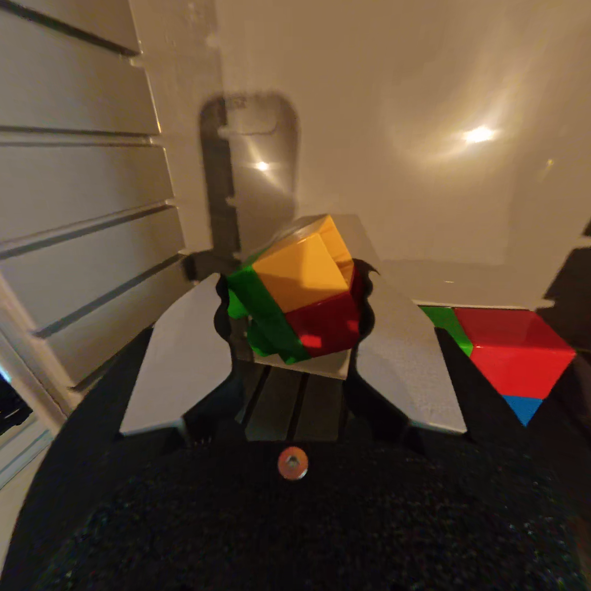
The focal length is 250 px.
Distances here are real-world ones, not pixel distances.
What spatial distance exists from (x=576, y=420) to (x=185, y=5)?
0.271 m

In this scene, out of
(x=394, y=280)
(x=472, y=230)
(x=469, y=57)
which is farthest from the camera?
(x=394, y=280)

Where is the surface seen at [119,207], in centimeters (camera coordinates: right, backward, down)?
(-8.4, -11.8, -4.2)

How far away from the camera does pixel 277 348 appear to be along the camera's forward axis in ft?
0.448

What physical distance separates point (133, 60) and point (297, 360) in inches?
6.68

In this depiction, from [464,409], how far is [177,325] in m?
0.090

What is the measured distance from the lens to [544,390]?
0.118 metres

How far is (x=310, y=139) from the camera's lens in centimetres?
11.7

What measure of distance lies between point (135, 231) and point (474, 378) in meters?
0.155

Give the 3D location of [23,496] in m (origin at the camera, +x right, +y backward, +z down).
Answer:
(-1.942, -1.773, 1.438)

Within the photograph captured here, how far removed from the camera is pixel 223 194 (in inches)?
5.56

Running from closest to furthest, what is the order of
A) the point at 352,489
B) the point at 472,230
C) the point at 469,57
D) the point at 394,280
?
the point at 352,489 → the point at 469,57 → the point at 472,230 → the point at 394,280

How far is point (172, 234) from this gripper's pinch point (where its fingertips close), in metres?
0.080

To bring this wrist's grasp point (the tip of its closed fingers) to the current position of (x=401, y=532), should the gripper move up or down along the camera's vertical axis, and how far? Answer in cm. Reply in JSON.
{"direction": "down", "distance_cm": 5.0}

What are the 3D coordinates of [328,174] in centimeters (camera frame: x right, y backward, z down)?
(1.7, -12.3, -6.0)

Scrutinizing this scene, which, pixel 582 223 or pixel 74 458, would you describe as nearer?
pixel 74 458

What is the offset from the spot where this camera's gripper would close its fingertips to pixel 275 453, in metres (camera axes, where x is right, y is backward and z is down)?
(-0.004, 0.092, 0.044)

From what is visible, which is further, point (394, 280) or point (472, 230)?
point (394, 280)

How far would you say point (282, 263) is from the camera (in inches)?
4.39

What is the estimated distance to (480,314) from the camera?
0.133 m

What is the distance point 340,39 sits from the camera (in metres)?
0.098

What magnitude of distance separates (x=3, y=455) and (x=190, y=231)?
312.1 centimetres

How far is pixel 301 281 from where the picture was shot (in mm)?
113

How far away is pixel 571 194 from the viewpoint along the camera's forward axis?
0.105m

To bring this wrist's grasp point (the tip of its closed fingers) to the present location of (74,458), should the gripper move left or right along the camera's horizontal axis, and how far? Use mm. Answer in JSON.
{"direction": "left", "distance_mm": 47}

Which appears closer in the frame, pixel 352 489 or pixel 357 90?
pixel 352 489

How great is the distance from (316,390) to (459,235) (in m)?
0.136
